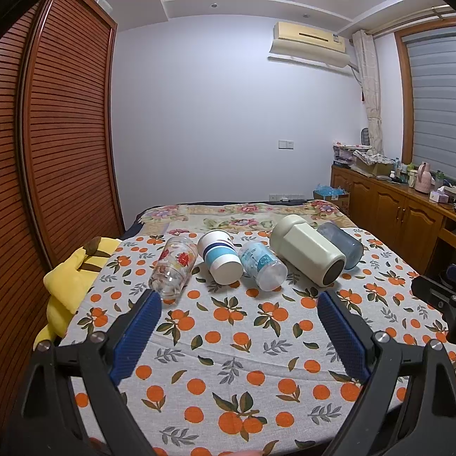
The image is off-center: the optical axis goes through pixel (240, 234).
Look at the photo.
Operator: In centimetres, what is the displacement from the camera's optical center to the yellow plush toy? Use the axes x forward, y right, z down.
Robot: [41.9, -45.4, 12.6]
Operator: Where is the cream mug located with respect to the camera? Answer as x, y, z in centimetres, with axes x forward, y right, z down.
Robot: [34.5, 11.1, 3.6]
